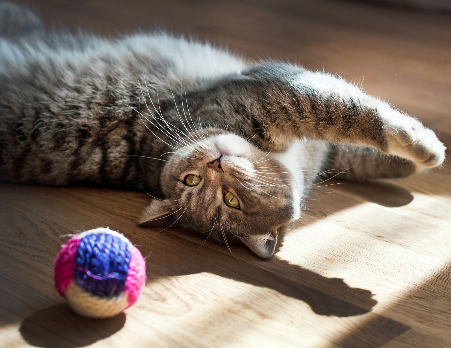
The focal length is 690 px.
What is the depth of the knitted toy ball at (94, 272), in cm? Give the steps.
Endpoints: (54, 273), (146, 273)
True size ≈ 6.5 cm
Size in the image = 146 - 54 = 92 px
Depth = focal length · true size / size in the image = 690 · 6.5 / 92 = 48.8 cm
